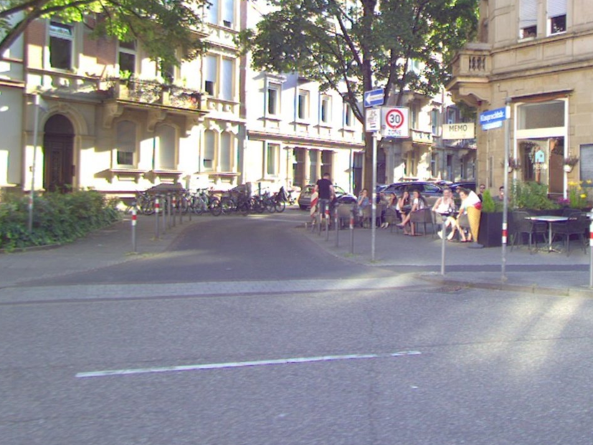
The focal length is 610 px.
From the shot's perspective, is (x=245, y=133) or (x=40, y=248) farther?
(x=245, y=133)

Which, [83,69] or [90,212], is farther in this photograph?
[83,69]

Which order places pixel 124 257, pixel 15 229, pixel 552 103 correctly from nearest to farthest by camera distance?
pixel 124 257, pixel 15 229, pixel 552 103

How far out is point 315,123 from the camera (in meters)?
38.5

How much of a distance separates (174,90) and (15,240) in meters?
18.6

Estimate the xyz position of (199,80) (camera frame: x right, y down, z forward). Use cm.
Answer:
(-485, -692, 3115)

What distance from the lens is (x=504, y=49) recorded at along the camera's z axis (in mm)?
18420

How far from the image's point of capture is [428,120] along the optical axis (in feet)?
164

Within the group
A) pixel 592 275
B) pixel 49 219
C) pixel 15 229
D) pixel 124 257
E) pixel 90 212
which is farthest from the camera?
pixel 90 212

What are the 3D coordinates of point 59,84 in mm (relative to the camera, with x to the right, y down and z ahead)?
(-9450, -5367, 25532)

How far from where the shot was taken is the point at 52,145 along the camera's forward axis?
85.2 feet

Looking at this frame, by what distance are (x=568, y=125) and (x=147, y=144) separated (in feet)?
62.9

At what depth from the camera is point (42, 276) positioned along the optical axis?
382 inches

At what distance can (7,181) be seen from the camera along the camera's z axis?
80.2 ft

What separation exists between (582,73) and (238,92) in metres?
20.7

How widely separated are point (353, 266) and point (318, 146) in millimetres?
28298

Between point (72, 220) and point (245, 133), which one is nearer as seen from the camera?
point (72, 220)

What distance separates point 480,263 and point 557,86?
8356 millimetres

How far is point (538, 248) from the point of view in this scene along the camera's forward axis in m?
12.8

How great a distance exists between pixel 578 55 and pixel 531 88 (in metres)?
1.75

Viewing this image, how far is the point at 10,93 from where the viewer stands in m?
24.3

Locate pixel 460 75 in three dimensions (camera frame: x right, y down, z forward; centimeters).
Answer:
(534, -460, 1922)

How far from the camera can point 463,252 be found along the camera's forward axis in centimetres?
1265
